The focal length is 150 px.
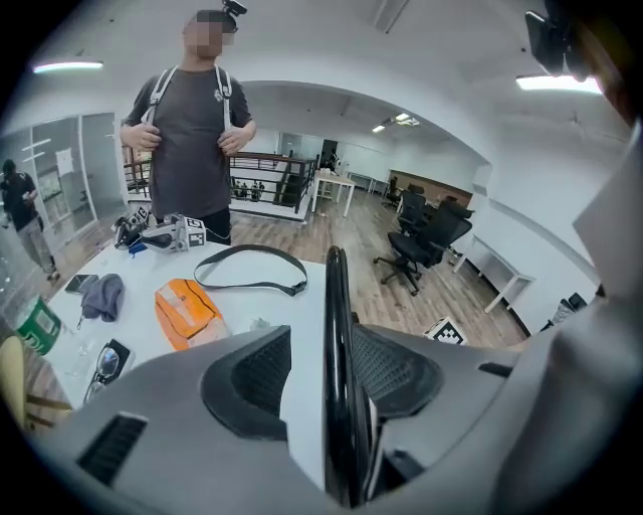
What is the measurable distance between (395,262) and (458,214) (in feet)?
3.193

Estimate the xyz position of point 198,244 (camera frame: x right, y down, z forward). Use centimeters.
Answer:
(-41.2, -2.6, 42.3)

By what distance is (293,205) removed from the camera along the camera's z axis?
2.821 metres

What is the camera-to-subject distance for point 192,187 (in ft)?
1.475

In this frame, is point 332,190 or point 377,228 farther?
point 332,190

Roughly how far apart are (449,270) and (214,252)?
3.183m

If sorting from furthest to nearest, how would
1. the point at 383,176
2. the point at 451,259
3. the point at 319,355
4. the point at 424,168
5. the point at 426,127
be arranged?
the point at 383,176 > the point at 424,168 > the point at 426,127 > the point at 451,259 > the point at 319,355

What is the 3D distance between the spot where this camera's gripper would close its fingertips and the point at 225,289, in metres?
0.339

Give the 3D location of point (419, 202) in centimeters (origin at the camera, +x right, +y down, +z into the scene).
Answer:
(177.0, -91.5, 241.6)

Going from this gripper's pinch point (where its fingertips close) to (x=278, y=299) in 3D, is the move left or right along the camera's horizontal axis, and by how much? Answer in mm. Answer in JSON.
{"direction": "left", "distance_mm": 113}

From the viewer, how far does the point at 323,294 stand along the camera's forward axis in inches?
15.37

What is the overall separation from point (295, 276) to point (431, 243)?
53.76 inches

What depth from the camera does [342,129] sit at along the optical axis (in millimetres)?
5129

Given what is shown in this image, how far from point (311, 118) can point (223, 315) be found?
7097 mm

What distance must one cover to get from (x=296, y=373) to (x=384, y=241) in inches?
103.77

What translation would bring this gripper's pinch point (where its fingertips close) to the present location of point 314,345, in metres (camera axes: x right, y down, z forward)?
(-0.022, 0.130, 0.163)

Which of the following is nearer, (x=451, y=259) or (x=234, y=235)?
(x=234, y=235)

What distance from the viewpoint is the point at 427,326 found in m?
1.229

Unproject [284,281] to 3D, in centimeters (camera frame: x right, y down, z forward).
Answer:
(-10.2, 7.7, 40.2)

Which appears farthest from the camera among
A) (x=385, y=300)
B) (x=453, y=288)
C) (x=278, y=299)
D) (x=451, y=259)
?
(x=451, y=259)

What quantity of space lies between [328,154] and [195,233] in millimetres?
6681

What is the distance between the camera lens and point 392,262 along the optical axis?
1.837m

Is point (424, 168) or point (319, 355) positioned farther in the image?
point (424, 168)

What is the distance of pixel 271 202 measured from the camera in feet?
9.284

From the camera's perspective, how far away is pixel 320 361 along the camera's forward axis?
0.809 feet

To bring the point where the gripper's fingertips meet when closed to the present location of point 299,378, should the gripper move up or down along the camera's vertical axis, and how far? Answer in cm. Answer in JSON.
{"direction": "down", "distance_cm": 16.4}

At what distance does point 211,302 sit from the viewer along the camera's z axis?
244mm
